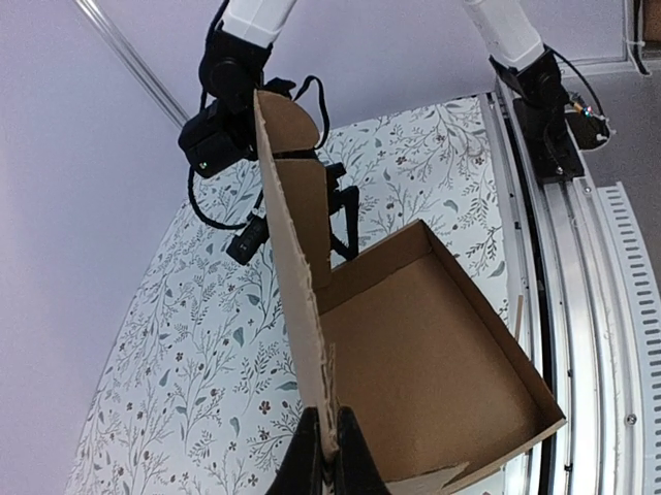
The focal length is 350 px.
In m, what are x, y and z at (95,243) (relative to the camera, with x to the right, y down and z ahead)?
(-0.474, 0.004, 0.614)

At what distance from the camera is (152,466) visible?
0.40m

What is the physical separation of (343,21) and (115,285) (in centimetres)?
69.9

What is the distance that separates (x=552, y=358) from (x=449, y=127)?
1.319 ft

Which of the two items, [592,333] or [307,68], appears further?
[307,68]

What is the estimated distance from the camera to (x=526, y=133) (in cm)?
44.2

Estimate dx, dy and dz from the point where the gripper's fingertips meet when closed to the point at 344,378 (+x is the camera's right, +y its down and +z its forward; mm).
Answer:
(18, 97, 271)

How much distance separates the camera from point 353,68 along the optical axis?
0.66m

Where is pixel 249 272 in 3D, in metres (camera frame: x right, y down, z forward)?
(-0.125, 0.050, 0.553)

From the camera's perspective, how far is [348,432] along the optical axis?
0.07 m

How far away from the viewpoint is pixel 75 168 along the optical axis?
0.58 metres

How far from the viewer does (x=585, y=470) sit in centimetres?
20.5

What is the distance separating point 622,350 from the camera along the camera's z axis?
0.25 meters

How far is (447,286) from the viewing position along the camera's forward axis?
378mm

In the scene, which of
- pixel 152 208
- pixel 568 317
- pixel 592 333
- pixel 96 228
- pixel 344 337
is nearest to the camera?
pixel 592 333

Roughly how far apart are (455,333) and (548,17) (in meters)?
0.57

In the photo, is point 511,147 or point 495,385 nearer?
point 495,385

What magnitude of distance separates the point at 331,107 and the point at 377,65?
150 millimetres

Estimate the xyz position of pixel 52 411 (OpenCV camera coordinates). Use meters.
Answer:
(-0.516, 0.319, 0.467)

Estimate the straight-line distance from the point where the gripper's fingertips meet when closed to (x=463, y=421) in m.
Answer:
0.26

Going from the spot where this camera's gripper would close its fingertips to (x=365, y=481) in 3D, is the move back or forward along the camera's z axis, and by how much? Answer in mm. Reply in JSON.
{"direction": "back", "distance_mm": 33}

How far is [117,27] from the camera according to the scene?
626 mm

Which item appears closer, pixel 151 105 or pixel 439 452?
pixel 439 452

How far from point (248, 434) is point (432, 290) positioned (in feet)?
0.92

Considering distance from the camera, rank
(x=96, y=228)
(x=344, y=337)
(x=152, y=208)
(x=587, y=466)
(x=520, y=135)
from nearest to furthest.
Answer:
(x=587, y=466) → (x=344, y=337) → (x=520, y=135) → (x=96, y=228) → (x=152, y=208)

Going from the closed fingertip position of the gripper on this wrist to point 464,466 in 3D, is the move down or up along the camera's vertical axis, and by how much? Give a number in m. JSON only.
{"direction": "down", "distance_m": 0.149}

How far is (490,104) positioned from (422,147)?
0.545 feet
